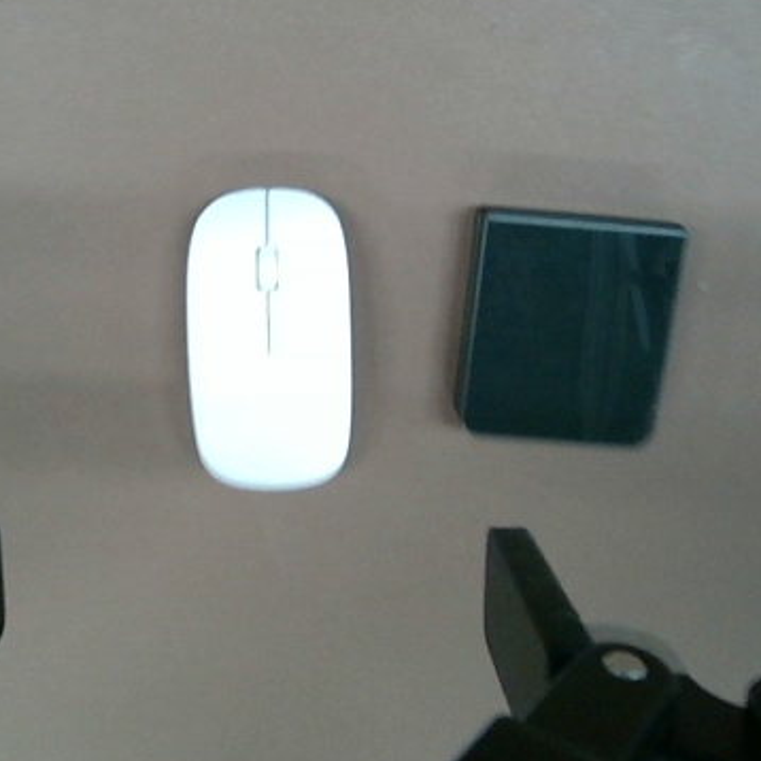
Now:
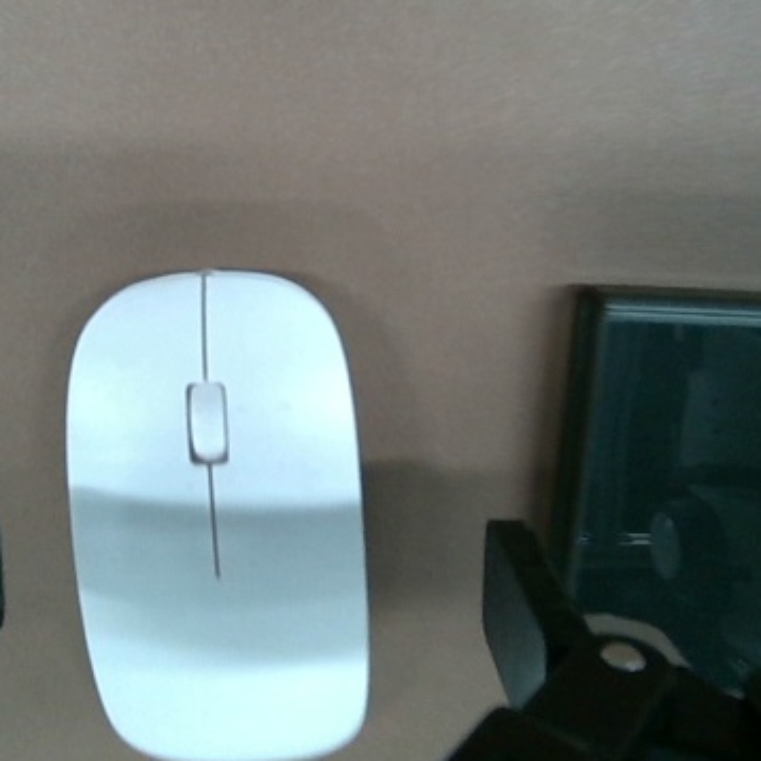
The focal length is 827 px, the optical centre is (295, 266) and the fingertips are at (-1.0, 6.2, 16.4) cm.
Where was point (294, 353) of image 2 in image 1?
[316, 233]
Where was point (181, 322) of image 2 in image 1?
[254, 214]
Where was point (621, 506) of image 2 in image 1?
[494, 332]
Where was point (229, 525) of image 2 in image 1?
[277, 326]
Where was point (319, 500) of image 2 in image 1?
[327, 315]
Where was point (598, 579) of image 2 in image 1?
[478, 379]
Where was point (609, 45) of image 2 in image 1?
[496, 71]
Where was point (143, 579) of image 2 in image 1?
[228, 356]
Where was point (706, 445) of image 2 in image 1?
[543, 296]
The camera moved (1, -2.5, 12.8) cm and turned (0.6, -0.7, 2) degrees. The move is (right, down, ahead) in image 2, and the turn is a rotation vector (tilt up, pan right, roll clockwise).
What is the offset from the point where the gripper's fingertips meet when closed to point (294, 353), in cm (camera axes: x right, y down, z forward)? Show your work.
Match in image 1: (316, 233)
Lens distortion: small
Corrected for the turn = (316, 233) rotated by (-0.6, 0.7, -2) degrees = (325, 241)
Shift in y = 241 - 353 = -112 px
Pixels from centre = 241 - 266 = -25 px
Depth = (focal length · move down - pixels from centre · move ahead) / shift = (827 · (-2.5) - (-25) · 12.8) / (-112) = (-2067.5 - (-320)) / (-112) = -1747.5 / (-112) = 15.6 cm
Right of the camera = (x - centre x) · depth / focal length = (294 - 295) · 15.6 / 827 = 0.0 cm
Down from the camera = (y - centre y) · depth / focal length = (353 - 266) · 15.6 / 827 = 1.6 cm
From the fingertips = (right, down, depth) - fingertips = (0.0, 1.6, 15.6) - (-1.0, 6.2, 16.4) = (1.0, -4.6, -0.8) cm
Between the fingers? no
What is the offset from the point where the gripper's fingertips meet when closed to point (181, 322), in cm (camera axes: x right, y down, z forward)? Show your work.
Match in image 1: (254, 214)
Lens distortion: small
Corrected for the turn = (254, 214) rotated by (-0.6, 0.7, -2) degrees = (263, 224)
Shift in y = 224 - 322 = -98 px
Pixels from centre = 224 - 266 = -42 px
Depth = (focal length · move down - pixels from centre · move ahead) / shift = (827 · (-2.5) - (-42) · 12.8) / (-98) = (-2067.5 - (-537.6)) / (-98) = -1529.9 / (-98) = 15.6 cm
Right of the camera = (x - centre x) · depth / focal length = (181 - 295) · 15.6 / 827 = -2.2 cm
Down from the camera = (y - centre y) · depth / focal length = (322 - 266) · 15.6 / 827 = 1.1 cm
From the fingertips = (right, down, depth) - fingertips = (-2.2, 1.1, 15.6) - (-1.0, 6.2, 16.4) = (-1.2, -5.1, -0.8) cm
Between the fingers? no
